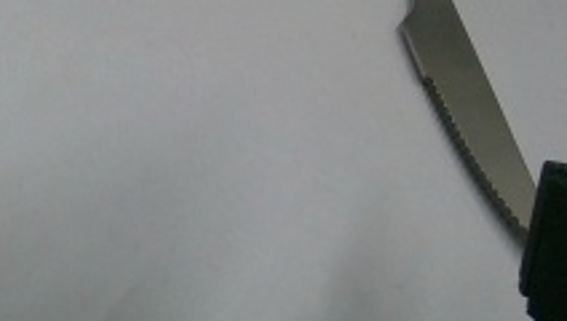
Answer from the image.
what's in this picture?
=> a metal blade with a serrated edge lies on a plain pale surface, partly cut off at the top.
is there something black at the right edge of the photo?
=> yes, near the bottom right
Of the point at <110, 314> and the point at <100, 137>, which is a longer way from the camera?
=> Between the point at <110, 314> and the point at <100, 137>, the greater distance from the camera belongs to the point at <100, 137>.
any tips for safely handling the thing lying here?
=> keep fingers and soft parts away from the serrated edge and the pointed tip.
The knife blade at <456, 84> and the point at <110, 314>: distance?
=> The 3D distance between the knife blade at <456, 84> and the point at <110, 314> comes to 0.127 meters.
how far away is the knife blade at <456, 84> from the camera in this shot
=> In this image, the depth of the knife blade at <456, 84> is roughly 0.194 meters.
